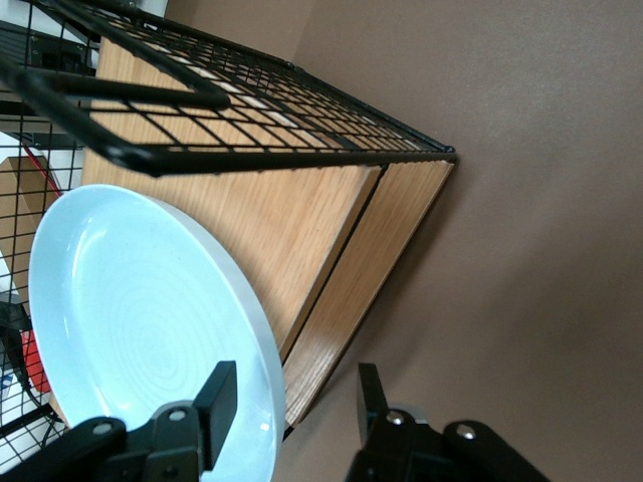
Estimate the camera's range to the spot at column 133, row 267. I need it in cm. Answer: about 20.3 centimetres
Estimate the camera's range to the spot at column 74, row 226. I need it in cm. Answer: about 21.2 centimetres
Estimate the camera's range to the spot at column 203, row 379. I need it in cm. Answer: about 19.3 centimetres
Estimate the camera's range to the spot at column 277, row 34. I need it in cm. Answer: about 32.4 centimetres
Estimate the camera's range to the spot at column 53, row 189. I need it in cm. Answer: about 54.7 centimetres
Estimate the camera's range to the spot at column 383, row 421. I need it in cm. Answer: about 11.3 centimetres
